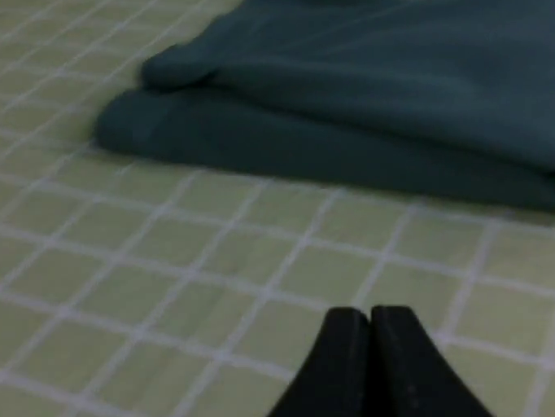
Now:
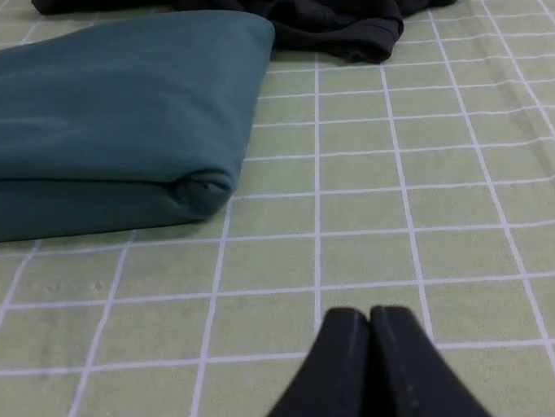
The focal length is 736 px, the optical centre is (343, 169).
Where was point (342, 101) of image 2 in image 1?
out of view
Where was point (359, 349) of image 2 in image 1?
on the gripper
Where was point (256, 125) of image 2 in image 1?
out of view
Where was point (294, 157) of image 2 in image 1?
out of view
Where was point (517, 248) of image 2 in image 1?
out of view
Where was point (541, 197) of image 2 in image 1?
out of view
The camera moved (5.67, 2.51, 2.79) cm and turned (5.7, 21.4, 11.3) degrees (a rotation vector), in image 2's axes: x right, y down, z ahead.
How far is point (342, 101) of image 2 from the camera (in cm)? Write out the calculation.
Same point in image 1: out of view, so can't triangulate
Depth ≈ 49.7 cm
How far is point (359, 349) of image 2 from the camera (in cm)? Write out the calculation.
Same point in image 1: it moves with the camera, so can't triangulate
Depth ≈ 9.8 cm
